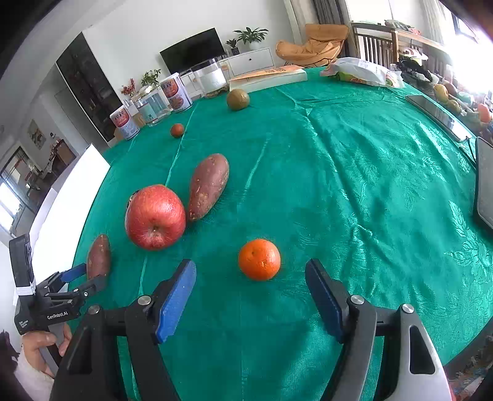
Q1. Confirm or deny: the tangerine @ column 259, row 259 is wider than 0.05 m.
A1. nope

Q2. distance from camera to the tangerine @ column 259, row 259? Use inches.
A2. 5.4 in

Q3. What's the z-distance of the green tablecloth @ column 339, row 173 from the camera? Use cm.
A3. 19.2 cm

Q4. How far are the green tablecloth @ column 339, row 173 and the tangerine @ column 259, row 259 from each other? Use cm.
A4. 13.4 cm

